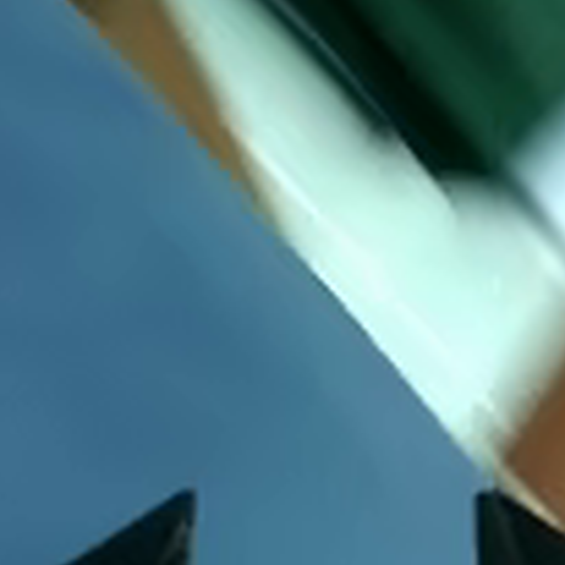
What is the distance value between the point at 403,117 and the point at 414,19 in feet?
0.117

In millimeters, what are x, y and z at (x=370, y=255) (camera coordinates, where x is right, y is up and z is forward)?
(32, 10, 462)

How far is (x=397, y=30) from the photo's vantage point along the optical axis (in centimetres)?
44.3

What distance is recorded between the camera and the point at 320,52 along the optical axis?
1.446 feet

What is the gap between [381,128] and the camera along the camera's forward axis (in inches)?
17.94

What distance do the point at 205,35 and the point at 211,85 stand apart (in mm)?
16

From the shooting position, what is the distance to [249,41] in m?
0.428

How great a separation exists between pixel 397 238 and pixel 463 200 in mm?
30

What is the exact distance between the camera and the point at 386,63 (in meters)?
0.448

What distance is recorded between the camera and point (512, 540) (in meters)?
0.173

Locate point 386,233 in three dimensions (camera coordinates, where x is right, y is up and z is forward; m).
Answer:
(0.039, 0.018, 0.463)

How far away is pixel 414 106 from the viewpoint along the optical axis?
456 millimetres

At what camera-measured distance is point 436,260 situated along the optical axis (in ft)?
1.555

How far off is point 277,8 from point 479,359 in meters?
0.159

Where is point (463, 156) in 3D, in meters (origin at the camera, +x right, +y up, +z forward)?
(0.067, 0.047, 0.466)

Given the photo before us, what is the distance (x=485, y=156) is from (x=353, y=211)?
5.5 centimetres

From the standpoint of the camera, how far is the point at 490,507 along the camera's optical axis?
188 mm
